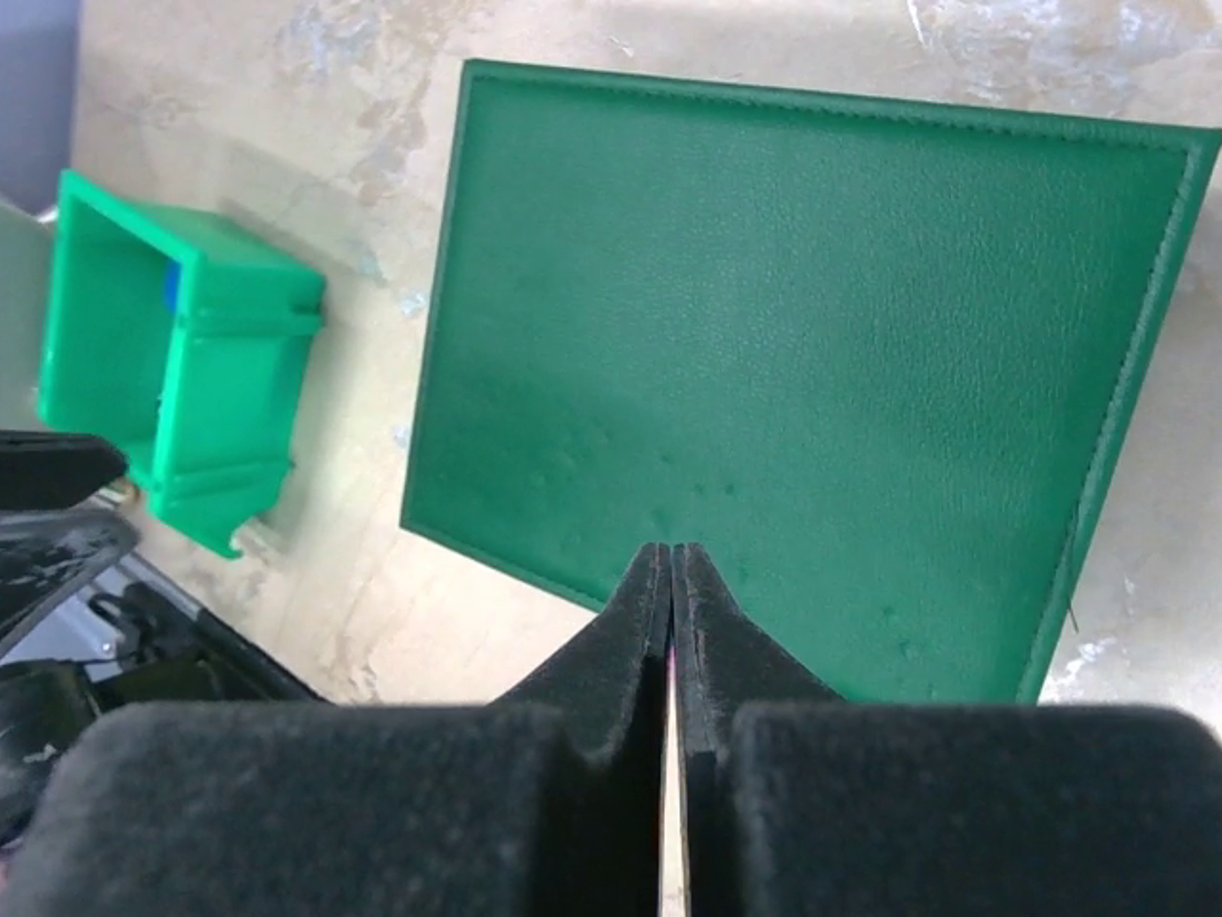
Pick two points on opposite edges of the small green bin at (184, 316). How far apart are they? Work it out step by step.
True size ≈ 13.4 cm
Opposite edges: (45, 342), (299, 396)
Apparent size = √((299 - 45)² + (396 - 342)²) = 260 px
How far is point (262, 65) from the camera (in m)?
0.449
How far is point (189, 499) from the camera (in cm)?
42.9
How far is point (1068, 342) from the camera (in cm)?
20.1
